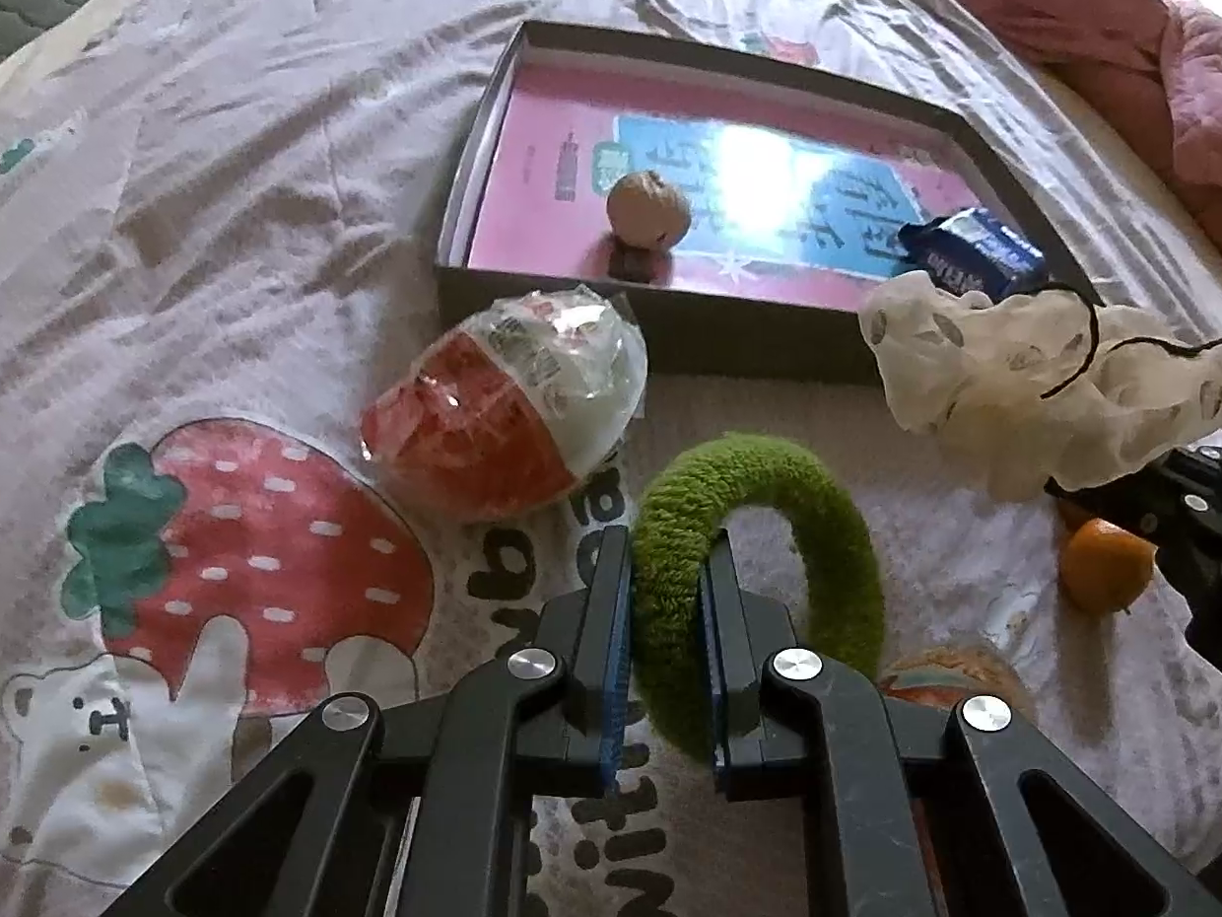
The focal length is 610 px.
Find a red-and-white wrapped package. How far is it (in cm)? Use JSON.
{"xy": [509, 418], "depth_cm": 13.1}
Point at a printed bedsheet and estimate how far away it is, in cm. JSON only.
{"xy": [189, 206], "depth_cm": 19.2}
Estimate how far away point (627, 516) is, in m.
0.167
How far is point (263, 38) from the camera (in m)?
0.282
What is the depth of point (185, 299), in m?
0.173
